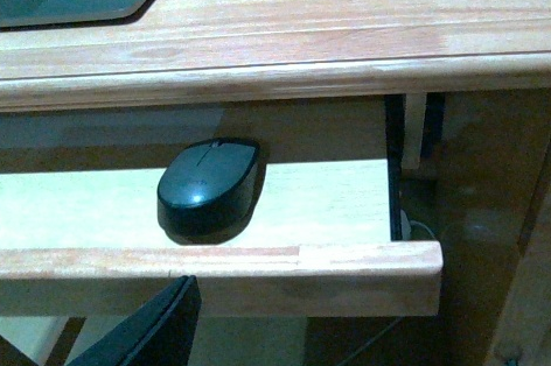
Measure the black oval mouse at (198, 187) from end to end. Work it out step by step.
Real span ≈ 5.9 cm
Opposite edges: (158, 187), (253, 187)
Apparent span = 253 − 158 = 95 px
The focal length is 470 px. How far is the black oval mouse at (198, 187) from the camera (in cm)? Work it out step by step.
Distance = focal length × real span ÷ apparent span = 470 × 5.9 ÷ 95 = 29.2 cm
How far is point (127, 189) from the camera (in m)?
0.32
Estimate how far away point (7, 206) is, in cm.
32.2
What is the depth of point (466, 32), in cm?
29.9
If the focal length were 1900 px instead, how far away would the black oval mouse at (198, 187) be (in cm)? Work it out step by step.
Distance = focal length × real span ÷ apparent span = 1900 × 5.9 ÷ 95 = 118.0 cm
